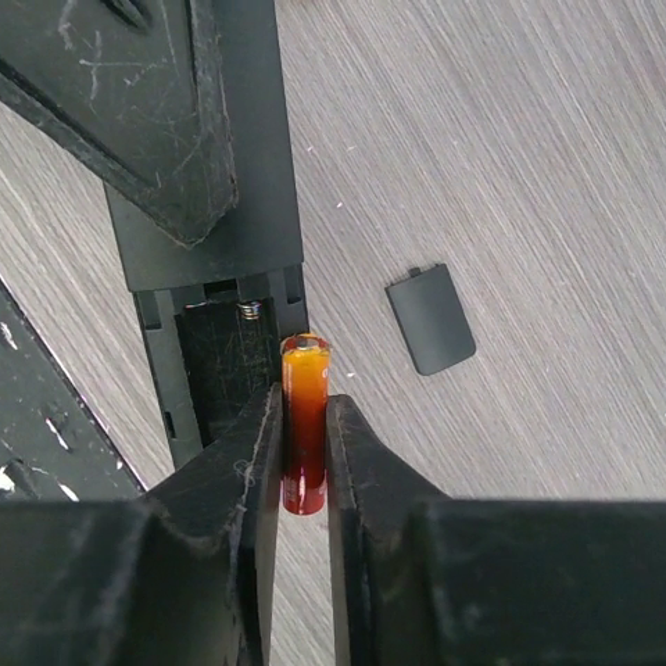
### What would you say the width of the small black cover is? Give it in m. Round it. Just the number.
0.04

### Can u tell how long the small black cover is
Give it in m. Round it. Just the number.
0.06

### I want to know how far the small black cover is from the camera. Give it in m. Round it. Just the number.
0.34

